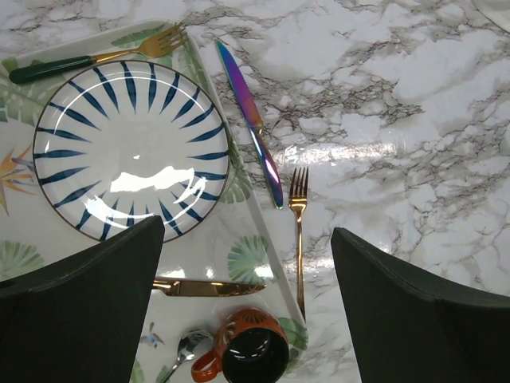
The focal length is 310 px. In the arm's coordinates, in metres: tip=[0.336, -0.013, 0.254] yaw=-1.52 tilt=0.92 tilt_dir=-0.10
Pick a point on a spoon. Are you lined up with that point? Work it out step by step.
Spoon: at (187, 347)
Spot straight below the gripper: (214, 215)
Offset right in the image ≈ -0.031 m
Offset up in the image ≈ -0.155 m
Image right, in the arm's axes = (cos(yaw), sin(yaw)) = (cos(-1.52), sin(-1.52)) = (0.051, -0.999)
Image up, in the arm's axes = (-sin(yaw), cos(yaw)) = (0.999, 0.051)
Move = offset right × image right + offset up × image up = -0.031 × (0.051, -0.999) + (-0.155) × (0.999, 0.051) = (-0.156, 0.023) m
New position = tip + move = (0.336, -0.013) + (-0.156, 0.023) = (0.180, 0.010) m
Distance to move = √((-0.156)² + 0.023²) = 0.158 m
Lined up (within 0.02 m)? 0.158 ≥ 0.02, so no
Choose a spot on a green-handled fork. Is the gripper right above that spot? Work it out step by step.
Green-handled fork: at (88, 62)
Spot straight below the gripper: (214, 215)
Offset right in the image ≈ -0.139 m
Offset up in the image ≈ 0.168 m
Image right, in the arm's axes = (cos(yaw), sin(yaw)) = (cos(-1.52), sin(-1.52)) = (0.051, -0.999)
Image up, in the arm's axes = (-sin(yaw), cos(yaw)) = (0.999, 0.051)
Move = offset right × image right + offset up × image up = -0.139 × (0.051, -0.999) + 0.168 × (0.999, 0.051) = (0.161, 0.147) m
New position = tip + move = (0.336, -0.013) + (0.161, 0.147) = (0.497, 0.134) m
Distance to move = √(0.161² + 0.147²) = 0.218 m
Lined up (within 0.02 m)? 0.218 ≥ 0.02, so no
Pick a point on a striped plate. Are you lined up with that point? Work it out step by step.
Striped plate: at (131, 148)
Spot straight below the gripper: (214, 215)
Offset right in the image ≈ -0.093 m
Offset up in the image ≈ 0.076 m
Image right, in the arm's axes = (cos(yaw), sin(yaw)) = (cos(-1.52), sin(-1.52)) = (0.051, -0.999)
Image up, in the arm's axes = (-sin(yaw), cos(yaw)) = (0.999, 0.051)
Move = offset right × image right + offset up × image up = -0.093 × (0.051, -0.999) + 0.076 × (0.999, 0.051) = (0.071, 0.097) m
New position = tip + move = (0.336, -0.013) + (0.071, 0.097) = (0.407, 0.084) m
Distance to move = √(0.071² + 0.097²) = 0.120 m
Lined up (within 0.02 m)? 0.120 ≥ 0.02, so no
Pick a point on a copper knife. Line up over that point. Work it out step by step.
Copper knife: at (207, 287)
Spot straight below the gripper: (214, 215)
Offset right in the image ≈ -0.007 m
Offset up in the image ≈ -0.086 m
Image right, in the arm's axes = (cos(yaw), sin(yaw)) = (cos(-1.52), sin(-1.52)) = (0.051, -0.999)
Image up, in the arm's axes = (-sin(yaw), cos(yaw)) = (0.999, 0.051)
Move = offset right × image right + offset up × image up = -0.007 × (0.051, -0.999) + (-0.086) × (0.999, 0.051) = (-0.086, 0.003) m
New position = tip + move = (0.336, -0.013) + (-0.086, 0.003) = (0.250, -0.010) m
Distance to move = √((-0.086)² + 0.003²) = 0.086 m
Lined up before the move (within 0.02 m)? 0.086 ≥ 0.02, so no
